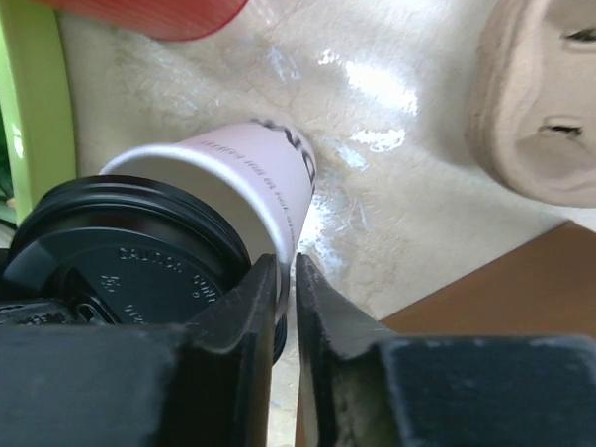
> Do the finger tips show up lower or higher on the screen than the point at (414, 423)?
higher
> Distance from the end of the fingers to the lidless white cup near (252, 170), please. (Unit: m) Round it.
roughly 0.04 meters
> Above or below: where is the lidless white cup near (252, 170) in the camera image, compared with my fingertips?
above
